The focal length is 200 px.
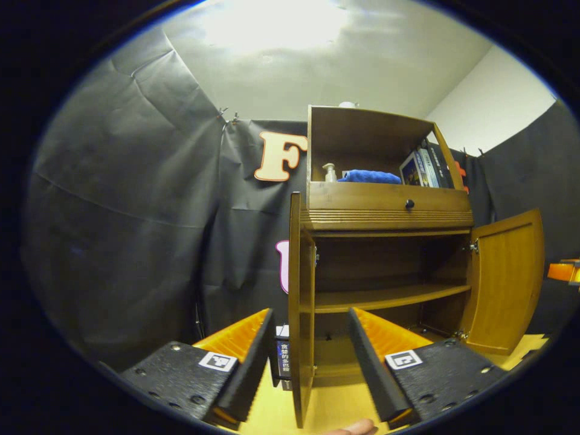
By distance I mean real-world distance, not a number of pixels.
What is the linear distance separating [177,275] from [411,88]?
8.857ft

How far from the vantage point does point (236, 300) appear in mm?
717

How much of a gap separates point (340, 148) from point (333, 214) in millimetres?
556

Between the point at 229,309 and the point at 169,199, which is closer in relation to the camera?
the point at 169,199

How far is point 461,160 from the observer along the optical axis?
89.8 centimetres

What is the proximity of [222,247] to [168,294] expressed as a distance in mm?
309

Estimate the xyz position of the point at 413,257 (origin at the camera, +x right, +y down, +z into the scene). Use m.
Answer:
(0.547, 0.205, 0.717)

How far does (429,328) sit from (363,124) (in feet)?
3.543

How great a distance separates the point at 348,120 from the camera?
0.676 m

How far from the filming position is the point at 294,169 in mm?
906

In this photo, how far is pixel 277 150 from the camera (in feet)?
2.987

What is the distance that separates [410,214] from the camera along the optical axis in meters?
0.445

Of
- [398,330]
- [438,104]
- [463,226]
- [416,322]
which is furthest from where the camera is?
[438,104]

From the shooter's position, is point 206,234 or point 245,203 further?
point 245,203

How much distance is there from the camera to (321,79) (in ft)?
4.919

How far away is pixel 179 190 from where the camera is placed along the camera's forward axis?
57.5 centimetres

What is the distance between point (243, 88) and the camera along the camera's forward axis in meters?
1.610

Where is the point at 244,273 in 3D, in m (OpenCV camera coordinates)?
(-0.190, 0.260, 0.755)

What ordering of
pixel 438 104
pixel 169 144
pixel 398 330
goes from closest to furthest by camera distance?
pixel 398 330 → pixel 169 144 → pixel 438 104

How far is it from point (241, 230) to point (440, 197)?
2.460 ft

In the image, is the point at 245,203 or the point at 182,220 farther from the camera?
the point at 245,203

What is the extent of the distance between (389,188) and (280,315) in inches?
28.13

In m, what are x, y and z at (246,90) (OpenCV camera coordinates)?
(-0.519, -1.562, 1.646)
